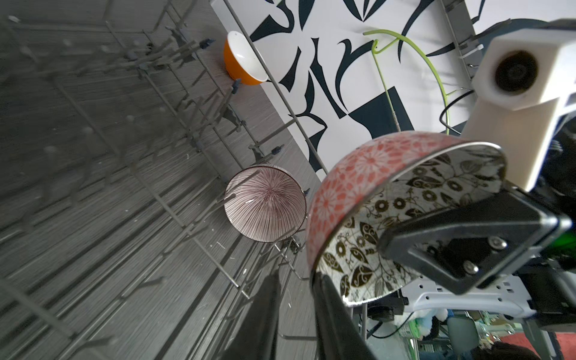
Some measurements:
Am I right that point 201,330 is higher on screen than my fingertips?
no
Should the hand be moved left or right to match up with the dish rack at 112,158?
left
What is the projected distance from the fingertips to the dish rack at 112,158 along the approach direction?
about 0.155 meters
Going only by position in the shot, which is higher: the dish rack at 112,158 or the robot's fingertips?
the dish rack at 112,158
